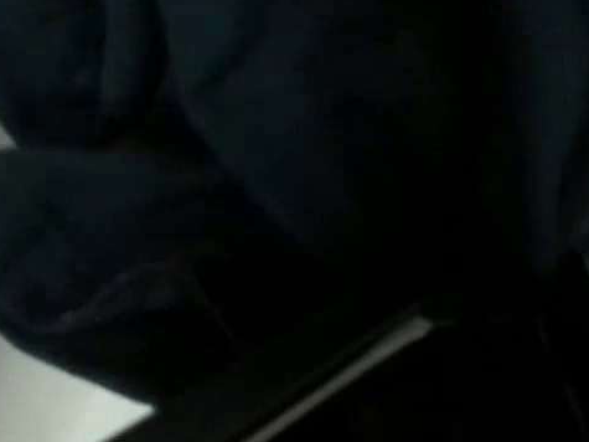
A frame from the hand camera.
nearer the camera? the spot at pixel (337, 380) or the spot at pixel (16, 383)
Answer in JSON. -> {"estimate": "spot at pixel (337, 380)"}
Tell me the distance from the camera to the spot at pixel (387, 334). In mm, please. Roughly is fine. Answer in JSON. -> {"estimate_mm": 118}
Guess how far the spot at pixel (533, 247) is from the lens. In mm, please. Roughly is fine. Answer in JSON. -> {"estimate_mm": 141}
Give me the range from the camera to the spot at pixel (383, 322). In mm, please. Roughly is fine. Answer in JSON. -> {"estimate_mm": 121}
